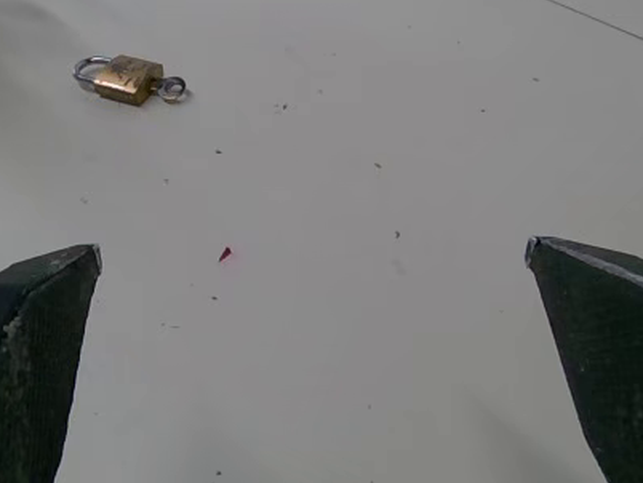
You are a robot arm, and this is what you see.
For this image, determine the depth of the spot at x=7, y=355. In centimeters, please. Answer: approx. 6.5 cm
Tell me which of the spot at x=234, y=384 and the spot at x=341, y=243 sits nearer to the lens. Answer: the spot at x=234, y=384
What's the straight distance from the spot at x=391, y=373 over to the spot at x=7, y=355 (centimeters)? Answer: approx. 12.8 cm
how far between the spot at x=312, y=295 and the spot at x=341, y=243
In centimeters, please. Answer: approx. 2.4 cm
For the spot at x=170, y=405 and the spot at x=285, y=239, which is farther from the camera? Answer: the spot at x=285, y=239
Find the depth of the spot at x=391, y=373. In centimeters, please. Answer: approx. 17.9 cm
Please verify whether the lens is less than 40 cm from the spot at x=312, y=295. Reply YES or NO. Answer: YES
How far from the spot at x=234, y=384 is the spot at x=285, y=239 (centimeters)? Answer: approx. 5.9 cm
